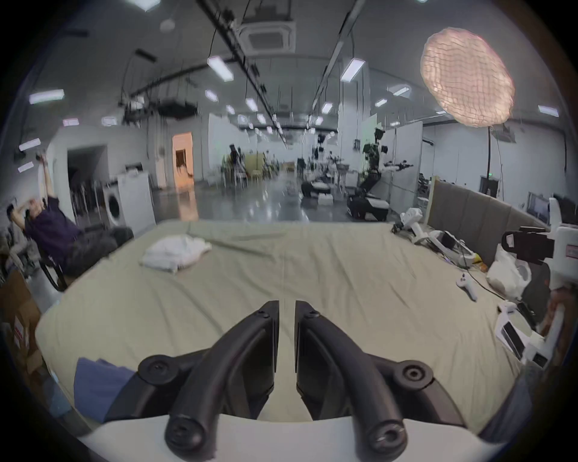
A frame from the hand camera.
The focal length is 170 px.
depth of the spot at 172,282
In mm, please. 436 mm
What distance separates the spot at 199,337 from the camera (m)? 0.287 m
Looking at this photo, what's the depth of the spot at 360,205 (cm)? 247.2 cm
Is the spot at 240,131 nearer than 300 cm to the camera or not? No
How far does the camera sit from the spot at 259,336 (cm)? 7.1 cm
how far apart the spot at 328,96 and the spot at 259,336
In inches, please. 300.9 in
